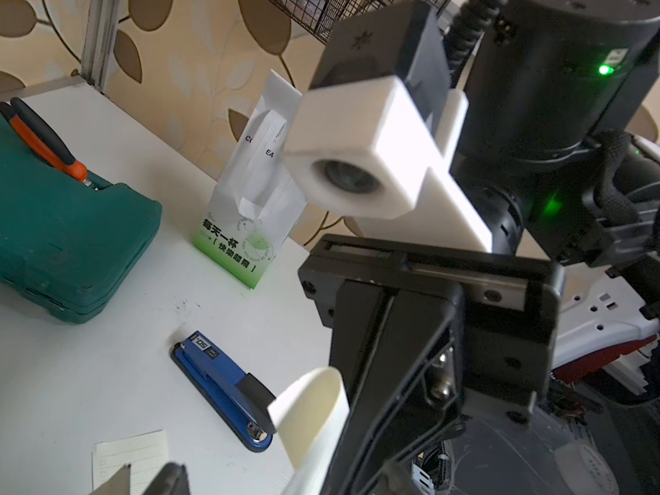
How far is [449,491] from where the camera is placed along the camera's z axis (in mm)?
541

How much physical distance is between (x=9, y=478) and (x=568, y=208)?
459 mm

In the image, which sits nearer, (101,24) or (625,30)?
(625,30)

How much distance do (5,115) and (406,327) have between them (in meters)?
0.505

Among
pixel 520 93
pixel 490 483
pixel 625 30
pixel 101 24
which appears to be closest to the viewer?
pixel 625 30

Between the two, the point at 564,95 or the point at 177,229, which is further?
the point at 177,229

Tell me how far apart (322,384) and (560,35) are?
16.0 cm

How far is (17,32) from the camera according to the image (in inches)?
20.78

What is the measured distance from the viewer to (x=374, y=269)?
0.547 feet

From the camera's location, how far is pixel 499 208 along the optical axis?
0.207m

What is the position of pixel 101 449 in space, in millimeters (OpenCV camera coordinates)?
(-221, 183, 322)

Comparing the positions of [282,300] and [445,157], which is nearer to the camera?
[445,157]

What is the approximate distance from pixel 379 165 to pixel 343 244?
0.288 feet

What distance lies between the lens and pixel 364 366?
0.145 metres

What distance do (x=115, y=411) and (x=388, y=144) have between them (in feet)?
1.280

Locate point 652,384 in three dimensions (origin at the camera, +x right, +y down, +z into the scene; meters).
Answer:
(0.971, 0.397, 1.236)

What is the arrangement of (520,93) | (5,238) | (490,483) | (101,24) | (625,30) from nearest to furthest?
(625,30) < (520,93) < (5,238) < (490,483) < (101,24)

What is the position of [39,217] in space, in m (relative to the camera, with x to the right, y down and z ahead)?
(-0.323, -0.031, 0.377)

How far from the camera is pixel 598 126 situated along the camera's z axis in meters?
0.207

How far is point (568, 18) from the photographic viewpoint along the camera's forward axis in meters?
0.163

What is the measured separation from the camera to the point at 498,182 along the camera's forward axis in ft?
0.713

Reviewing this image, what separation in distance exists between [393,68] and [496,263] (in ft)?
0.282

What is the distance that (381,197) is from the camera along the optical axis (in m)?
0.114
